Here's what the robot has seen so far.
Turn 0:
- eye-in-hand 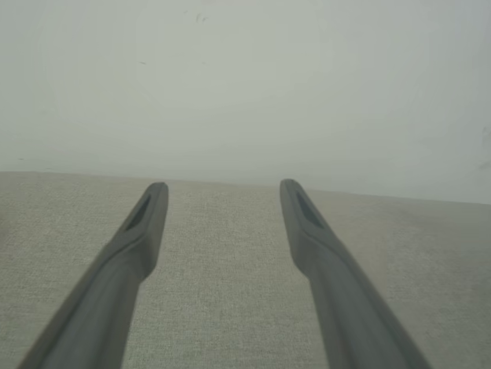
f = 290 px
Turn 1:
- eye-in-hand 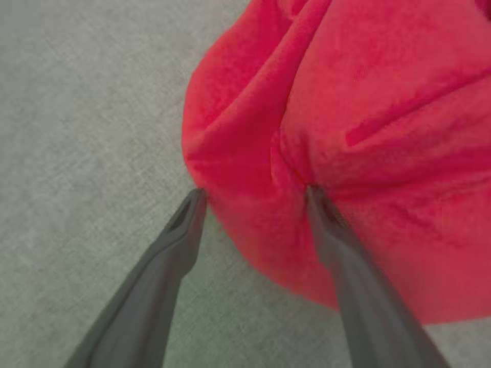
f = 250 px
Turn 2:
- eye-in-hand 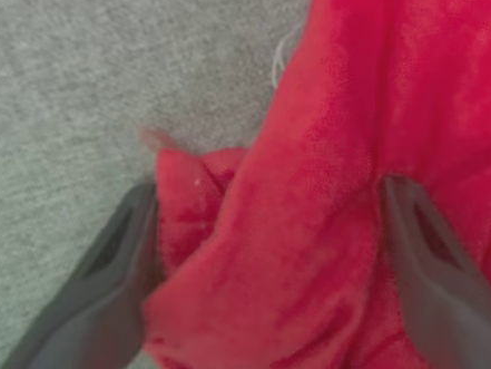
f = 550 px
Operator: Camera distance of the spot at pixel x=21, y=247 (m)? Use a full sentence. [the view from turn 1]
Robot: Measured from the camera, the spot at pixel x=21, y=247 is 0.112m away.
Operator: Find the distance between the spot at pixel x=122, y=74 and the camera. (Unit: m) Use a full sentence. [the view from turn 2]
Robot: Looking through the camera, the spot at pixel x=122, y=74 is about 0.096m away.
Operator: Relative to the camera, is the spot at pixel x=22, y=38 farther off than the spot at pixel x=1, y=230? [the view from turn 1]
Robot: yes
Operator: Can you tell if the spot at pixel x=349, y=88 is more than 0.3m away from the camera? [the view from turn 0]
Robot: yes
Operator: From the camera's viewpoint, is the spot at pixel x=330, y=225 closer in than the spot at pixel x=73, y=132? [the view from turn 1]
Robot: yes
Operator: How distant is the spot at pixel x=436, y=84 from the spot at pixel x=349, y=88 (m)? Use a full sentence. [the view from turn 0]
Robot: The vector from the spot at pixel x=349, y=88 to the spot at pixel x=436, y=84 has a length of 0.201m.
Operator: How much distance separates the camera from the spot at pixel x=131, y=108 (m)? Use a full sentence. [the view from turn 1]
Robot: The spot at pixel x=131, y=108 appears at a camera distance of 0.122m.
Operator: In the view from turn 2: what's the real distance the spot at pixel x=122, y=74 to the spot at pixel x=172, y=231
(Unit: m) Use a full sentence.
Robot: Taking depth into account, the spot at pixel x=122, y=74 and the spot at pixel x=172, y=231 are 0.028m apart.
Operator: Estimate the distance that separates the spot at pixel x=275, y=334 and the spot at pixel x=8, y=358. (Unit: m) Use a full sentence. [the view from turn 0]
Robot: The segment joining the spot at pixel x=275, y=334 and the spot at pixel x=8, y=358 has a length of 0.201m.
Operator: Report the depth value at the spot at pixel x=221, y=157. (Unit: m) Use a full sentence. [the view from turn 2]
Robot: From the lens, the spot at pixel x=221, y=157 is about 0.096m away.
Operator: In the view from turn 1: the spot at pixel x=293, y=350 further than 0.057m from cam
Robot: yes
